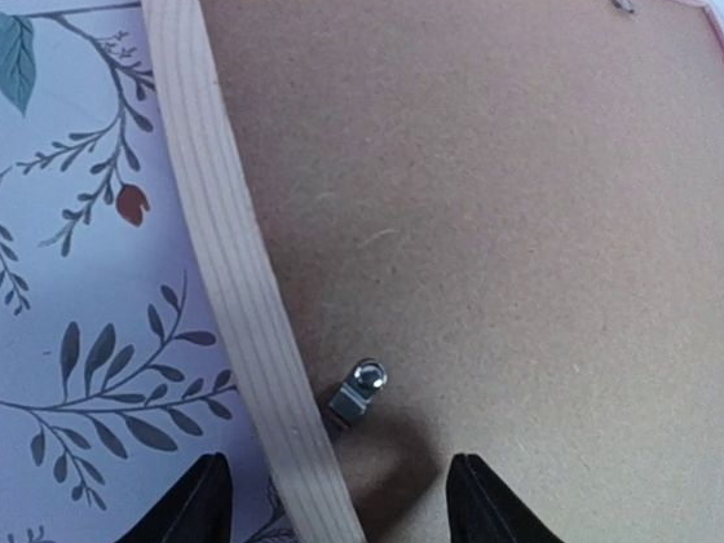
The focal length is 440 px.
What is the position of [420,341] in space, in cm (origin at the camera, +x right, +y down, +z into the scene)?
(1.5, 1.8, 10.9)

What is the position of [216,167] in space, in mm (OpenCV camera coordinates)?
(-32, -23, 93)

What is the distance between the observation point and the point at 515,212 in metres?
0.121

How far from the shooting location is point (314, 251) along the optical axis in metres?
0.103

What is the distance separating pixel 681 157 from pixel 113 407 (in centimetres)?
22.4

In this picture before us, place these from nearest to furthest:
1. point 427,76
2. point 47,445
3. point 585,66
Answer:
point 47,445
point 427,76
point 585,66

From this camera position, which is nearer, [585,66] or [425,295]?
[425,295]

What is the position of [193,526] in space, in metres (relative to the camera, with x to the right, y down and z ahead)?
(-0.030, 0.048, 0.068)

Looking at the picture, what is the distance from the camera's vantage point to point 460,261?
0.373 feet

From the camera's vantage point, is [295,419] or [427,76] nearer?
[295,419]

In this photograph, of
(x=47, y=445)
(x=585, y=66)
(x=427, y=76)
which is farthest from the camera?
(x=585, y=66)

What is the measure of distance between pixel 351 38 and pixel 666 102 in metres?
0.146

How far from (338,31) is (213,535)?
0.431 feet

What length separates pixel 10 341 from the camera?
0.274ft

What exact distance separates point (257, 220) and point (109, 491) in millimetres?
78

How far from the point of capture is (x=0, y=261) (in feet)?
0.276

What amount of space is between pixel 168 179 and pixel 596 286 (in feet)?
0.424

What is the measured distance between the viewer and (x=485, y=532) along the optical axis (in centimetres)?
7.2

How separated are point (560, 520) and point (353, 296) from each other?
3.96 inches

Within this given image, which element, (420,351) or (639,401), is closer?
(420,351)

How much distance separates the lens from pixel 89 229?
0.093 meters

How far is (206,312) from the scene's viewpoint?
0.330 feet

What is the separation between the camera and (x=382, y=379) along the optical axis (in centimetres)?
10.2
